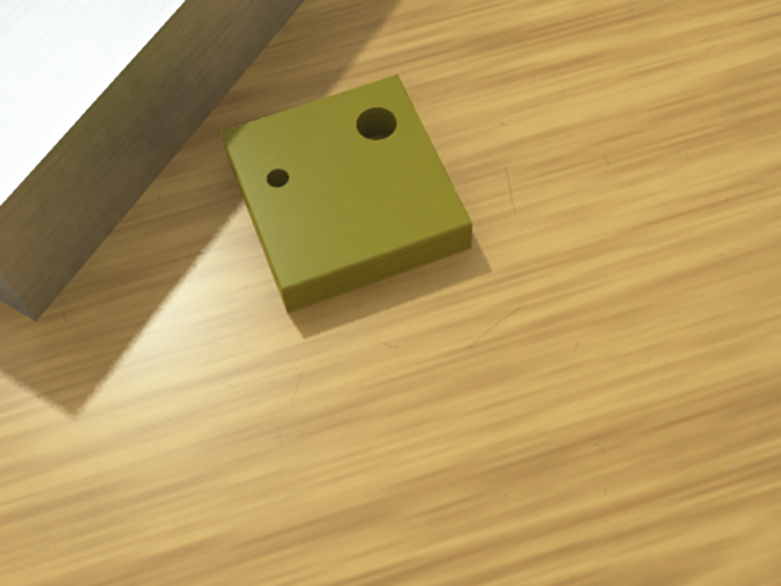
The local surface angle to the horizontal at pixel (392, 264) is 90 deg.
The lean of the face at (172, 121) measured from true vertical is 0 deg.
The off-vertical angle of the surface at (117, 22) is 90 deg.
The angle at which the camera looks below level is 61 deg.
